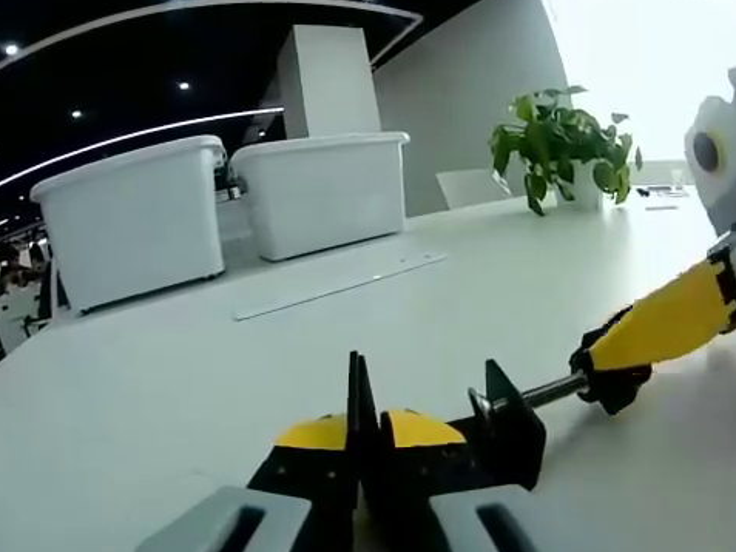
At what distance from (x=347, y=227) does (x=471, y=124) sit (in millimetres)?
2764

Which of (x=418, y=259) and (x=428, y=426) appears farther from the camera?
(x=418, y=259)

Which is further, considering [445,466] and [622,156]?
[622,156]

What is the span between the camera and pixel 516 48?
2064 millimetres

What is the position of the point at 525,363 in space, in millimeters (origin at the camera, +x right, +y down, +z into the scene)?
(92, 52, 171)

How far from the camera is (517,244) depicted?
0.46 metres

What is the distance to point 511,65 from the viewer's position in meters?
2.18

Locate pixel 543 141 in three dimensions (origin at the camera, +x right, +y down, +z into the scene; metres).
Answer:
(0.422, -0.316, 0.645)

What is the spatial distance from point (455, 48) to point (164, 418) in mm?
3636

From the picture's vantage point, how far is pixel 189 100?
3559mm

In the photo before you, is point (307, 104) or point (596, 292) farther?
point (307, 104)

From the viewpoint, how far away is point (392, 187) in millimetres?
737

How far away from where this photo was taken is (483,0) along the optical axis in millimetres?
2086

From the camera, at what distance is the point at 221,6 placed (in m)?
2.02

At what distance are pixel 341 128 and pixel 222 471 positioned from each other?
2967 mm

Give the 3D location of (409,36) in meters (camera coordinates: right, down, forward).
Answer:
(0.496, -2.849, 3.084)

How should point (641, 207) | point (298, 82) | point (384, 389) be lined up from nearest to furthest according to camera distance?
point (384, 389) → point (641, 207) → point (298, 82)

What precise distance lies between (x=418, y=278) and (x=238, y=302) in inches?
9.34

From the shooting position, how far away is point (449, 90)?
2.96m

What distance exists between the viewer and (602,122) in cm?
56.0

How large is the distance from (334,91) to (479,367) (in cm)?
302.2

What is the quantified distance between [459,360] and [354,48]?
10.830 feet

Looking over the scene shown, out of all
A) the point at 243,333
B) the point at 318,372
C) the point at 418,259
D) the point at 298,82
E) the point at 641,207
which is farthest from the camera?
the point at 298,82
